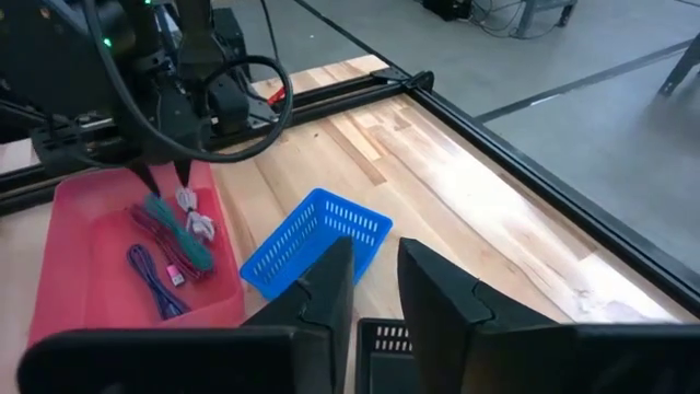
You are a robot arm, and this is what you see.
Prompt: Keeping the black basket at x=385, y=364 fixed, does the gripper need to slide rightward to come in line with it?
1) No
2) Yes
Response: 2

Prompt: Please state whether the black basket at x=385, y=364 is down or up from the pink tray at x=93, y=294 in the image frame.
1) up
2) down
Response: 2

Prompt: in the image, relative to the pink tray at x=93, y=294, is the black basket at x=385, y=364 left or right?
1) right
2) left
Response: 1

